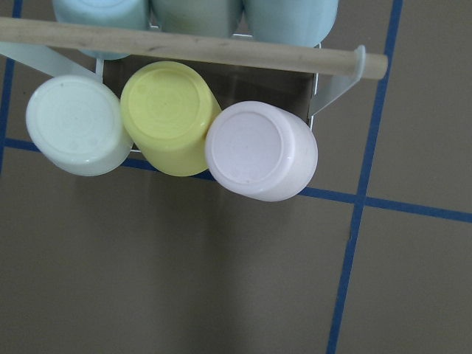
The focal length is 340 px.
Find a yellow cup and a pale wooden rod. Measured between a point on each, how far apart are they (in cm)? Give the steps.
Yellow cup: at (169, 105), depth ~ 20.6 cm
Pale wooden rod: at (169, 46), depth ~ 19.0 cm
Offset in the image plane ~ 3.0 cm
Depth offset = 20.6 - 19.0 = 1.6 cm
Straight-line distance = sqrt(offset in the image plane**2 + depth offset**2) = sqrt(3.0**2 + 1.6**2) = 3.4 cm
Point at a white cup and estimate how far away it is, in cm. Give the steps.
Position in the image: (261, 149)
Edge pixels: (247, 195), (276, 107)
Size in the image = sqrt((276 - 247)**2 + (195 - 107)**2) = 93 px
Real size ~ 5.6 cm
Distance = focal length * real size / size in the image = 340 * 5.6 / 93 = 20.5 cm
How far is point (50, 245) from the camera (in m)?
0.382
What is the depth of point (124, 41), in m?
0.191
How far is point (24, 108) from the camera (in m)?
0.375
